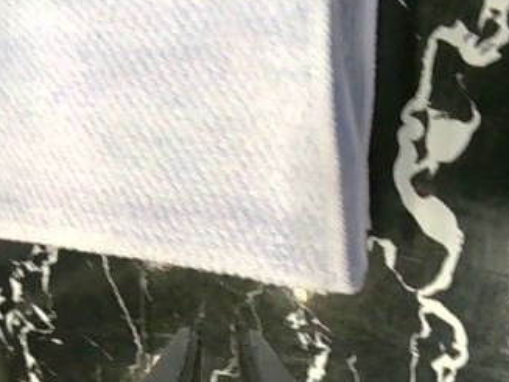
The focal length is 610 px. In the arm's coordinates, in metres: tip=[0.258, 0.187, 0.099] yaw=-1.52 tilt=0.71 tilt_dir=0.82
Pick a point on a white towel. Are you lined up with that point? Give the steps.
White towel: at (134, 77)
Going straight down, the gripper lands at: (317, 263)
Gap right in the image: about -0.077 m
Gap up in the image: about 0.055 m
Image right, in the arm's axes = (cos(yaw), sin(yaw)) = (cos(-1.52), sin(-1.52)) = (0.051, -0.999)
Image up, in the arm's axes = (-sin(yaw), cos(yaw)) = (0.999, 0.051)
Move = gap right * image right + gap up * image up = -0.077 * (0.051, -0.999) + 0.055 * (0.999, 0.051) = (0.051, 0.080) m
New position = tip + move = (0.258, 0.187) + (0.051, 0.080) = (0.309, 0.267) m
Distance to move = sqrt(0.051^2 + 0.080^2) = 0.095 m
Lined up (within 0.02 m)? 0.095 >= 0.02, so no
